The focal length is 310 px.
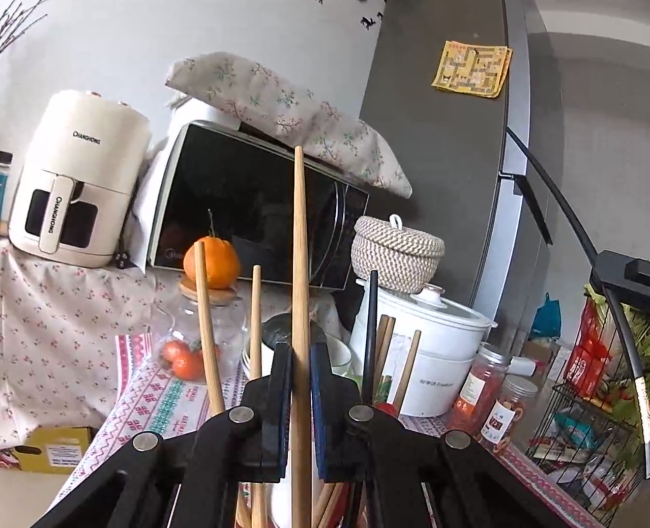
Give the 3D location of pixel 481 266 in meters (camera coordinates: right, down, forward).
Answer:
(0.386, 0.003, 0.699)

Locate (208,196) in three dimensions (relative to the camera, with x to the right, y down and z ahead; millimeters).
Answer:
(-194, -115, 493)

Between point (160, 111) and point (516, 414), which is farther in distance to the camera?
point (160, 111)

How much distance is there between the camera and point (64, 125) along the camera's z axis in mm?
341

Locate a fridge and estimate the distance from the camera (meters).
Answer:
(454,143), 0.782 meters

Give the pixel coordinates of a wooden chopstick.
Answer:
(300, 255)

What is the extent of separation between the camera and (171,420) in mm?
285

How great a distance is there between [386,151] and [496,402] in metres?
0.59

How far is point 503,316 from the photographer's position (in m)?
0.74

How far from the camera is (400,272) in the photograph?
51.5 cm

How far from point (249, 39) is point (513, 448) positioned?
119.3cm

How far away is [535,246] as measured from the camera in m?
0.89

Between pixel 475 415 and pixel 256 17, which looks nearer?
pixel 475 415

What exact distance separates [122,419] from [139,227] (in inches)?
14.28

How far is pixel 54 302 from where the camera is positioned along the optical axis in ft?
1.21

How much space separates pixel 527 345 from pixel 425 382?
2.53m

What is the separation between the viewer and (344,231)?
27.84 inches

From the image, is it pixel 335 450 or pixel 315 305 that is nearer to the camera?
pixel 335 450

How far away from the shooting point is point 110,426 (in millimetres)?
232
